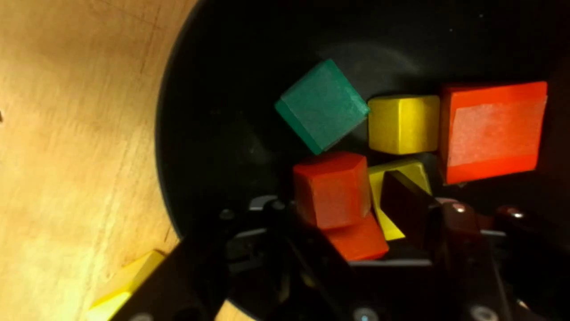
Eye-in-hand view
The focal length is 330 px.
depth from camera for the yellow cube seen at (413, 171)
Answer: About 16.3 cm from the camera.
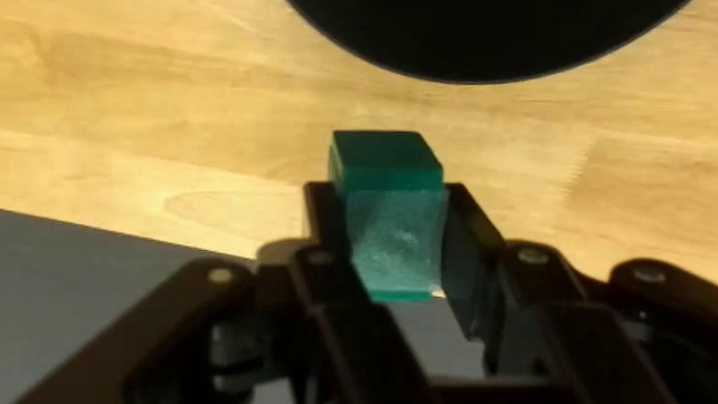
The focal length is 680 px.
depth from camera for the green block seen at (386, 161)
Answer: About 16.2 cm from the camera.
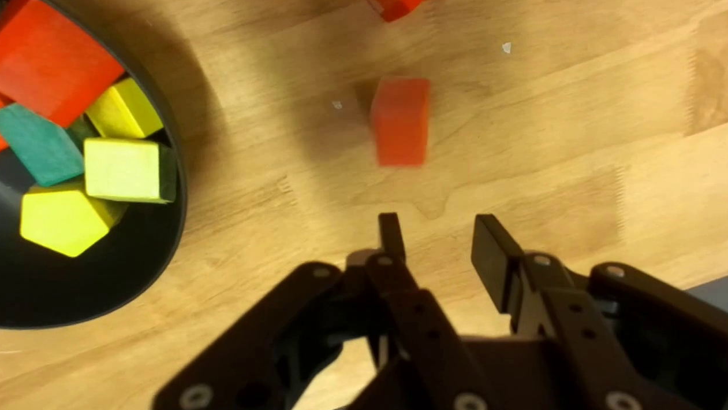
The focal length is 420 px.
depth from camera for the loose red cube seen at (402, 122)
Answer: About 21.4 cm from the camera.
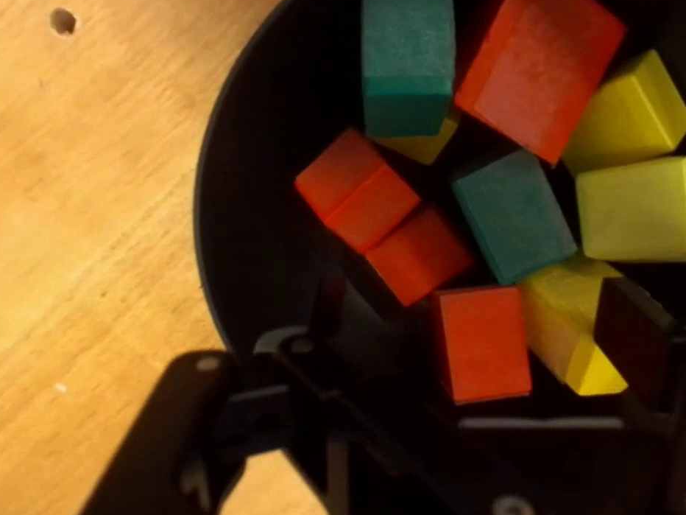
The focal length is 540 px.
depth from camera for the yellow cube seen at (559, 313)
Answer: About 16.6 cm from the camera.
